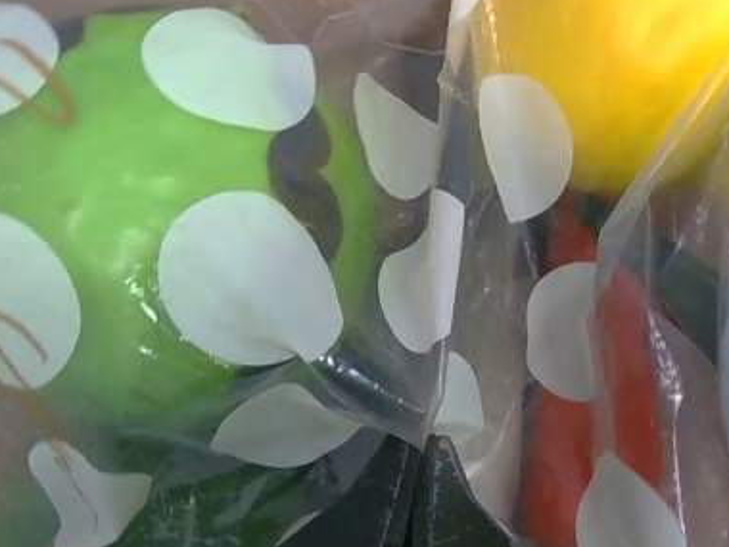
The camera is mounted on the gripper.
[request] Tell me the distance from the camera to the surface at [474, 367]. In cm, please. Digits only.
[reply] 16.0
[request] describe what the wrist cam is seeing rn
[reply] A close-up through clear plastic covered in white spots. Behind it there's a big rounded green item on the left, a yellow one at the top right and something long and red below the yellow one. The dark gripper tips poke in at the bottom, right up near the plastic.
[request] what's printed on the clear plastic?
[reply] white polka dots, plus some thin brown squiggly lines at the left
